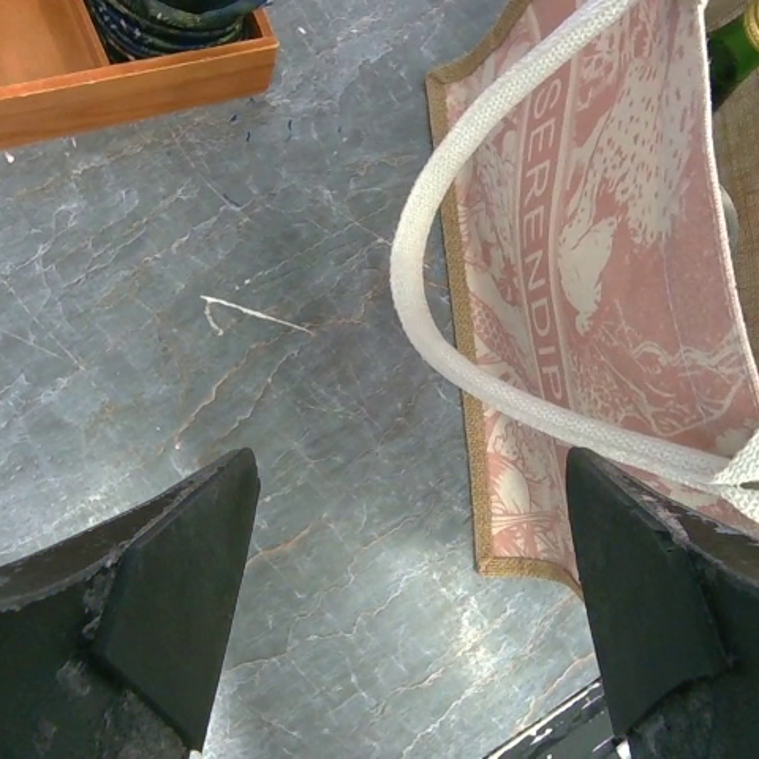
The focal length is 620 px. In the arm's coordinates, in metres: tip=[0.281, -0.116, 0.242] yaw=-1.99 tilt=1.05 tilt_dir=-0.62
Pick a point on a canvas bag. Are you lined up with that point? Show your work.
Canvas bag: at (652, 386)
Where the gripper would land if lowered vertically: (286, 460)
Error right in the image: about 0.099 m
Error up in the image: about 0.023 m
Image right, in the arm's axes = (cos(yaw), sin(yaw)) = (cos(-1.99), sin(-1.99)) = (-0.407, -0.913)
Image up, in the arm's axes = (-sin(yaw), cos(yaw)) = (0.913, -0.407)
Move = error right * image right + error up * image up = 0.099 * (-0.407, -0.913) + 0.023 * (0.913, -0.407) = (-0.019, -0.100) m
Goal = tip + move = (0.281, -0.116) + (-0.019, -0.100) = (0.262, -0.216) m
Distance to move = sqrt((-0.019)^2 + (-0.100)^2) = 0.102 m
Lined up (within 0.02 m)? 0.102 >= 0.02, so no
